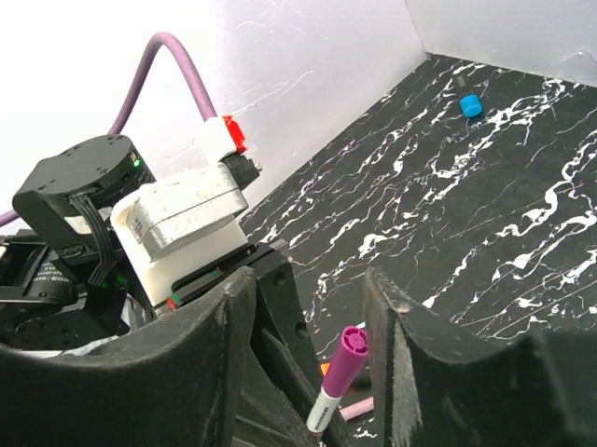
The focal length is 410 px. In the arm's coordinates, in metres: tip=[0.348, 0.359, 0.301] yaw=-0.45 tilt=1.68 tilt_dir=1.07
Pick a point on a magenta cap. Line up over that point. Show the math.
Magenta cap: at (352, 354)
Where the gripper would land: below the image
Error right in the image ≈ 0.006 m
Error up in the image ≈ -0.024 m (measured parallel to the ground, though from here the point appears above the landing spot)
Image right, in the arm's axes = (cos(yaw), sin(yaw)) = (cos(-0.45), sin(-0.45)) = (0.900, -0.435)
Image up, in the arm's axes = (-sin(yaw), cos(yaw)) = (0.435, 0.900)
Move = error right × image right + error up × image up = 0.006 × (0.900, -0.435) + (-0.024) × (0.435, 0.900) = (-0.005, -0.024) m
Target = tip + move = (0.348, 0.359) + (-0.005, -0.024) = (0.343, 0.335) m
Distance to move = √((-0.005)² + (-0.024)²) = 0.025 m
Already lined up (within 0.02 m)? 0.025 ≥ 0.02, so no
